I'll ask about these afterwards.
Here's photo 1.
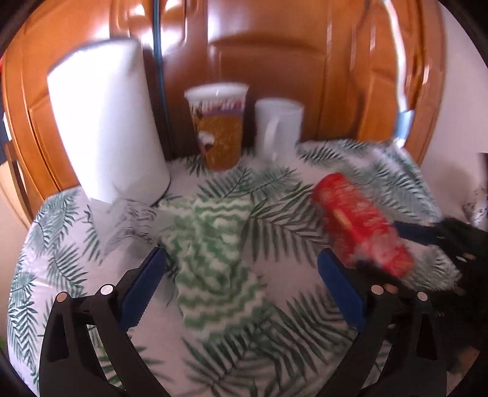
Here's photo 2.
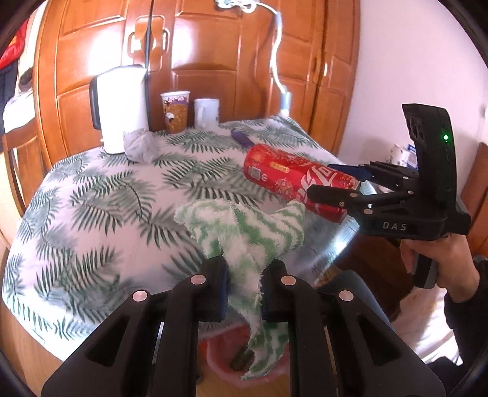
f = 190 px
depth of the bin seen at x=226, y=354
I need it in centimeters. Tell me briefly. Estimated at 55.8 centimetres.
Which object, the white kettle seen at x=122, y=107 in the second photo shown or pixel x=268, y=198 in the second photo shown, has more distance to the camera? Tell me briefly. The white kettle seen at x=122, y=107 in the second photo shown is more distant.
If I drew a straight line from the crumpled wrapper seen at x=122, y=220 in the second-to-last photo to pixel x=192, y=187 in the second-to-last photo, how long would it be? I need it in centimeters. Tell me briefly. roughly 14.1 centimetres
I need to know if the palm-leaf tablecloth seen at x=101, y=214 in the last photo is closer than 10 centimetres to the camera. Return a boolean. False
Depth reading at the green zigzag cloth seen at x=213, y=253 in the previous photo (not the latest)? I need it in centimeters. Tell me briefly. It's 14.8 centimetres away.
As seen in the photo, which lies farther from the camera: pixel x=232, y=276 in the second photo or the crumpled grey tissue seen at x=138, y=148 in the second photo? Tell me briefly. That's the crumpled grey tissue seen at x=138, y=148 in the second photo.
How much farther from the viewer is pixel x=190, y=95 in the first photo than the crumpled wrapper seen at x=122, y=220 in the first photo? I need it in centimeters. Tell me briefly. 7.5 centimetres farther.
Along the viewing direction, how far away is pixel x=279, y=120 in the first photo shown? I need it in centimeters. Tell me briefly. I'd estimate 26.1 centimetres.
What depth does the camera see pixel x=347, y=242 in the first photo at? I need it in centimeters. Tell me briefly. I'd estimate 15.8 centimetres.
